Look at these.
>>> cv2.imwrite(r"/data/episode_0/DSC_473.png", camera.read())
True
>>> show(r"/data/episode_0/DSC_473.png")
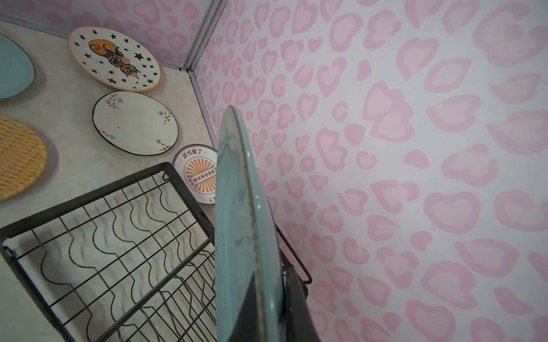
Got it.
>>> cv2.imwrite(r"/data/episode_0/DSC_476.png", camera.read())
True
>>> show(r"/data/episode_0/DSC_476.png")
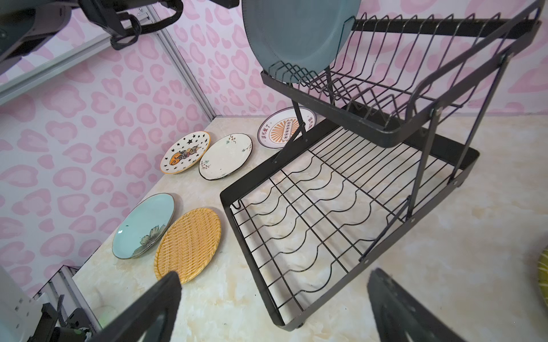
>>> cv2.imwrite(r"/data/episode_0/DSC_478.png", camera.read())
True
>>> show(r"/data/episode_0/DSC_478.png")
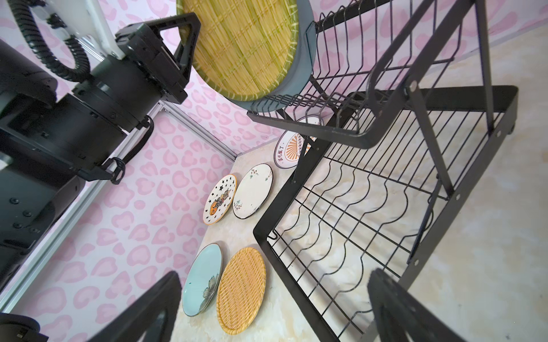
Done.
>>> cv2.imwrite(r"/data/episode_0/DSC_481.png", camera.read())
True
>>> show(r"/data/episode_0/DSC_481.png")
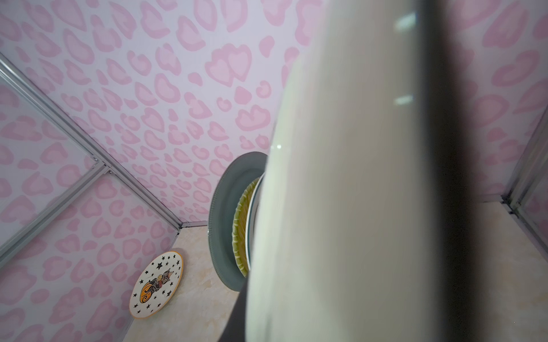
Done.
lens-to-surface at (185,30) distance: 41.5 centimetres
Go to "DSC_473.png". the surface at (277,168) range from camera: 56.3 centimetres
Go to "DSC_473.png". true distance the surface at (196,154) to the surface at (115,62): 34.3 centimetres
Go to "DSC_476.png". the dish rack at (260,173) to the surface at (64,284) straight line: 64.1 centimetres
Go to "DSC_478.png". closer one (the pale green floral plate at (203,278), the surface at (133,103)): the surface at (133,103)
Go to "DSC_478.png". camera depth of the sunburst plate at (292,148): 64.8 centimetres
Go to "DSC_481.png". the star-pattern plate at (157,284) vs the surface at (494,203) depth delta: 22.2 centimetres
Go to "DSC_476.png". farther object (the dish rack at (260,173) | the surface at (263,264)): the dish rack at (260,173)
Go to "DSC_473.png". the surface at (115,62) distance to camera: 57.9 centimetres
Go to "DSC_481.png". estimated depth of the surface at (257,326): 6.4 centimetres
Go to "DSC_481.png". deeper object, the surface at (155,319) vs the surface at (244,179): the surface at (155,319)
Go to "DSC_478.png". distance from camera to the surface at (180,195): 82.3 centimetres
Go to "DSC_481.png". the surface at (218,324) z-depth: 55.0 centimetres
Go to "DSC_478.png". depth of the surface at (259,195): 64.4 centimetres
